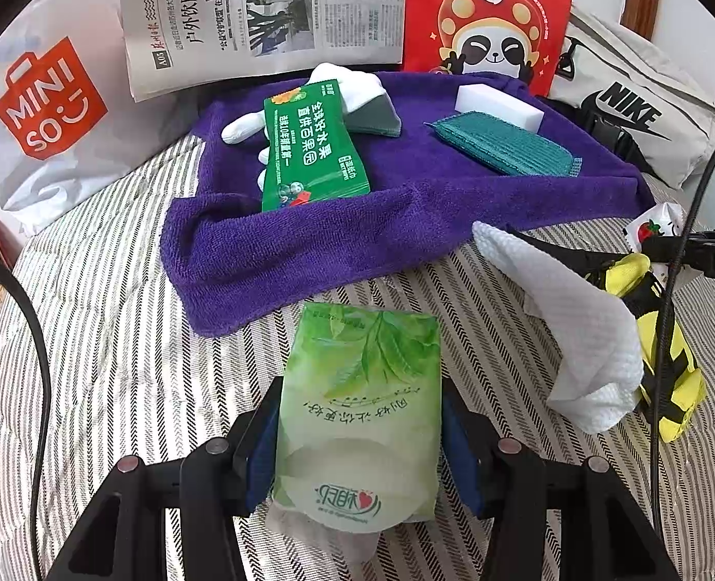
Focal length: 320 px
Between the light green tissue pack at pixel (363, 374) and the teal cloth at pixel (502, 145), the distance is 20.5 centimeters.
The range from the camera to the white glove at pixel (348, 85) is 18.6 centimeters.
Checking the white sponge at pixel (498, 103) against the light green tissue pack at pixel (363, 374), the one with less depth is the light green tissue pack.
